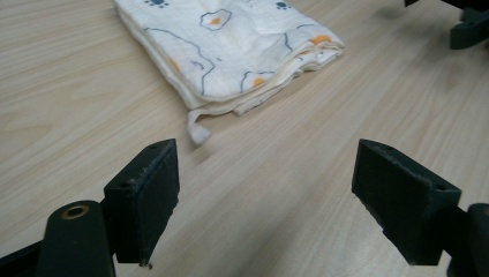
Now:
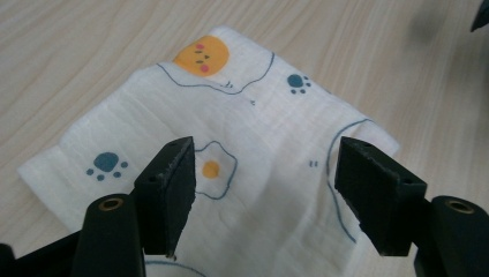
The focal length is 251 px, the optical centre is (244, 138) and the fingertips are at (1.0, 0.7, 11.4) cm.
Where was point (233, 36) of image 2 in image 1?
out of view
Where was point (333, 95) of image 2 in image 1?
[304, 14]
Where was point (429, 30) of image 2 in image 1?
[391, 15]
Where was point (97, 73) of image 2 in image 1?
out of view
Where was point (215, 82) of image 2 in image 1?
out of view
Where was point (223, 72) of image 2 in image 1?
out of view
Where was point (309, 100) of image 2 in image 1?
[287, 13]
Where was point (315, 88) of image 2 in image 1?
[293, 9]
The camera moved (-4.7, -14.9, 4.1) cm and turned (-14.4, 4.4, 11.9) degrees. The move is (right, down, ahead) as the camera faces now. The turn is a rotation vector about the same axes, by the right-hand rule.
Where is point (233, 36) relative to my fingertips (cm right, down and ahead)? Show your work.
Same point in image 1: out of view, so can't triangulate
Depth by eye ≈ 17.0 cm
Right of the camera = (x − centre x) × depth / focal length = (233 − 244) × 17.0 / 251 = -0.7 cm
Down from the camera = (y − centre y) × depth / focal length = (36 − 138) × 17.0 / 251 = -6.9 cm
From the fingertips = (right, down, depth) − fingertips = (-0.7, -6.9, 17.0) − (1.0, 0.7, 11.4) = (-1.7, -7.6, 5.6) cm
Would the fingertips close on that exact spot? no
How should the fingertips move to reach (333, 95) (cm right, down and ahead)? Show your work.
Same point in image 1: (304, 14)
Lens distortion: small
Corrected for the turn = (304, 14) rotated by (14.4, -4.4, -11.9) degrees = (255, -85)
Parallax in y = -85 − 95 = -180 px
Pixels from centre = -85 − 138 = -223 px
Depth = (focal length × move down − pixels from centre × move ahead) / parallax = (251 × (-14.9) − (-223) × 4.1) / (-180) = (-3739.9 − (-914.3)) / (-180) = -2825.6 / (-180) = 15.7 cm
Right of the camera = (x − centre x) × depth / focal length = (333 − 244) × 15.7 / 251 = 5.6 cm
Down from the camera = (y − centre y) × depth / focal length = (95 − 138) × 15.7 / 251 = -2.7 cm
From the fingertips = (right, down, depth) − fingertips = (5.6, -2.7, 15.7) − (1.0, 0.7, 11.4) = (4.6, -3.4, 4.3) cm
Would the fingertips close on that exact spot? no
